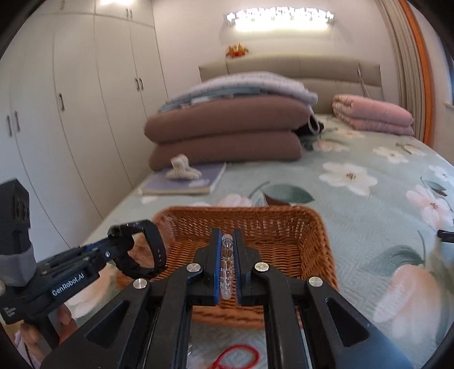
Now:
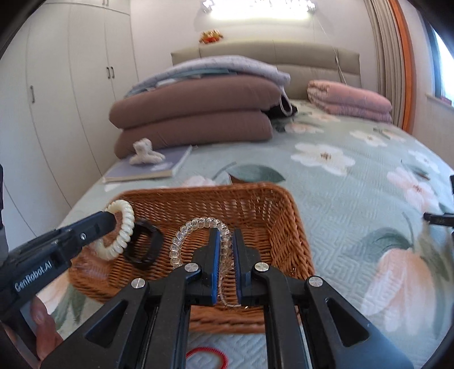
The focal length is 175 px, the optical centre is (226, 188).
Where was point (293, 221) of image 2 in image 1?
[322, 240]
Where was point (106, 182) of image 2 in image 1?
[142, 194]
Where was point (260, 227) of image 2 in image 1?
[292, 244]
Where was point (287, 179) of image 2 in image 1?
[316, 199]
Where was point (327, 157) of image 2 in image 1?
[352, 177]
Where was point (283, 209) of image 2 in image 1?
[313, 229]
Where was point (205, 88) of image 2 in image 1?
[239, 109]
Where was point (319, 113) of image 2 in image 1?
[344, 129]
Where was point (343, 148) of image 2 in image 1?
[366, 167]
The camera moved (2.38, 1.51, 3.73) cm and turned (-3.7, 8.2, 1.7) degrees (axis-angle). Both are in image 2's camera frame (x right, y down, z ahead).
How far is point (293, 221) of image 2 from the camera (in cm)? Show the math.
Match in image 1: (322, 240)
Lens distortion: too large to triangulate
Depth ~ 18.0 cm
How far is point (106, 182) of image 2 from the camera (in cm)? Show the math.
Match in image 1: (142, 194)
Lens distortion: too large to triangulate
Depth ~ 46.4 cm
